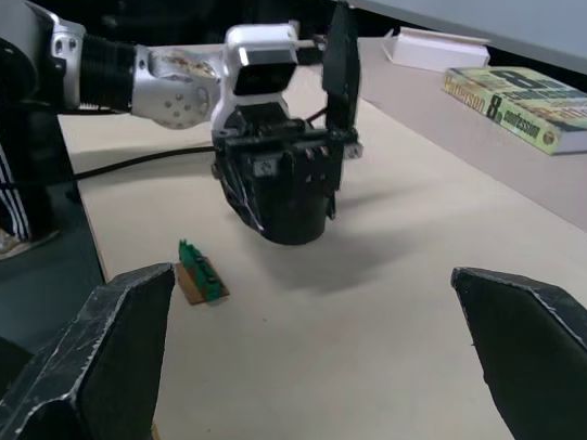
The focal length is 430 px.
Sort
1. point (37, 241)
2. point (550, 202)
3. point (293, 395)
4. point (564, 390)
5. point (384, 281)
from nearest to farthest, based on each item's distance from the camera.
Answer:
1. point (564, 390)
2. point (293, 395)
3. point (384, 281)
4. point (550, 202)
5. point (37, 241)

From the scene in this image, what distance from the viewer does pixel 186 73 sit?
34.2 centimetres

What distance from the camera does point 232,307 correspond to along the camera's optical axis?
0.851ft

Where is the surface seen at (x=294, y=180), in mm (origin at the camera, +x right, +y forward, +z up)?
(1, 244, 22)

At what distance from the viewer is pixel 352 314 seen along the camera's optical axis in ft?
0.86

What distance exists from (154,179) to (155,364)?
315mm

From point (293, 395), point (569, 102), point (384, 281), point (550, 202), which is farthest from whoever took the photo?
point (569, 102)

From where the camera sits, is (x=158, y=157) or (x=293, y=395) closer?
(x=293, y=395)

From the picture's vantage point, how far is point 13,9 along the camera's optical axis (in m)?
0.28

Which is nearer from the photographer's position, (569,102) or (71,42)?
(71,42)

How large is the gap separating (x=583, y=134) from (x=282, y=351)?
0.47 metres

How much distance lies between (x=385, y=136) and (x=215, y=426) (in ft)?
1.28

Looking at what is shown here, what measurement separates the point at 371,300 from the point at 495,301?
0.626ft

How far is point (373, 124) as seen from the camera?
0.53 m

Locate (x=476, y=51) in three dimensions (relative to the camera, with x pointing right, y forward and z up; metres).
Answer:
(0.316, 0.735, 0.290)

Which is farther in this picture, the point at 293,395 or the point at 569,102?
the point at 569,102

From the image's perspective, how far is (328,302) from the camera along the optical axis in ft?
0.88

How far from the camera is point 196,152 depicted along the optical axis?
424mm

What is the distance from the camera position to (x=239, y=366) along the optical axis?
0.22 m

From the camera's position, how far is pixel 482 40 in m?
0.75

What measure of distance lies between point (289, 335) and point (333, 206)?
0.287 ft

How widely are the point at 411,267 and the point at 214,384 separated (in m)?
0.16

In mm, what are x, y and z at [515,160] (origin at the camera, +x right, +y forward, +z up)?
(249, 475, 66)
